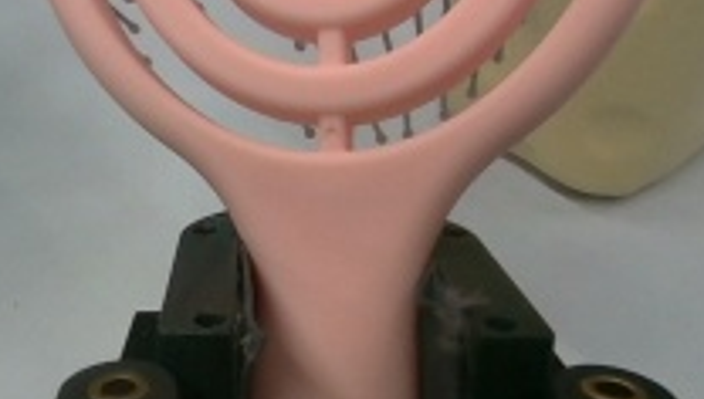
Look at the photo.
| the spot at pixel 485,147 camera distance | 7.5 cm |
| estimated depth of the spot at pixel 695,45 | 20.7 cm |
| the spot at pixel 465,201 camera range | 25.6 cm |
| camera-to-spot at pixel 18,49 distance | 32.3 cm |
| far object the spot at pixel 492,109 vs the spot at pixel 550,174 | The spot at pixel 550,174 |
